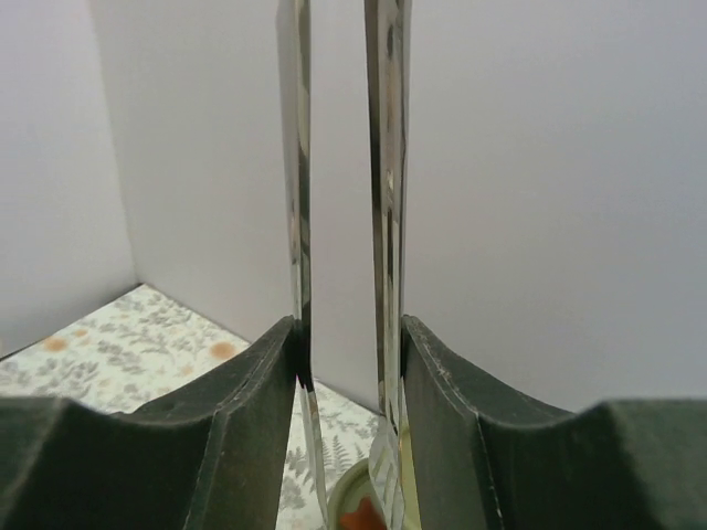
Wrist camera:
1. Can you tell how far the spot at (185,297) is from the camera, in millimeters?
791 mm.
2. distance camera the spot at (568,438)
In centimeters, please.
3.9 cm.
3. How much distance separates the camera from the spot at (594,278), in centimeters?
41.6 cm.
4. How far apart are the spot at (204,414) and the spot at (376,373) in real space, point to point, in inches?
22.8 in.
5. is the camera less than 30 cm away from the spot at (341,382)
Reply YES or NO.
NO.
